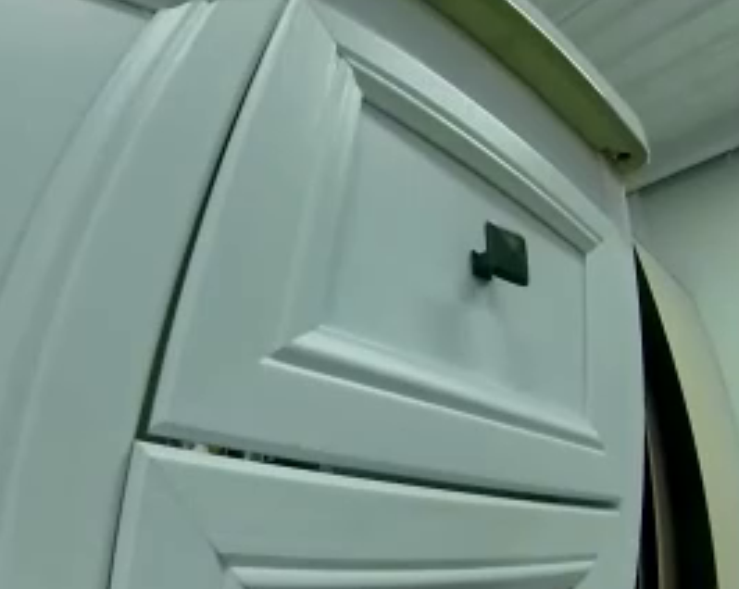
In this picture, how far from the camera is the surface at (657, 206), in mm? 2618 mm
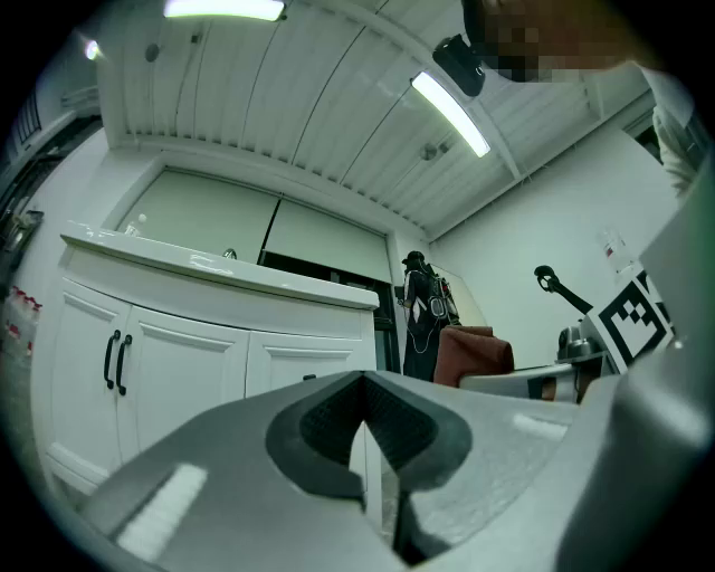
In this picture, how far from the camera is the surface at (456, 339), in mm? 137 mm
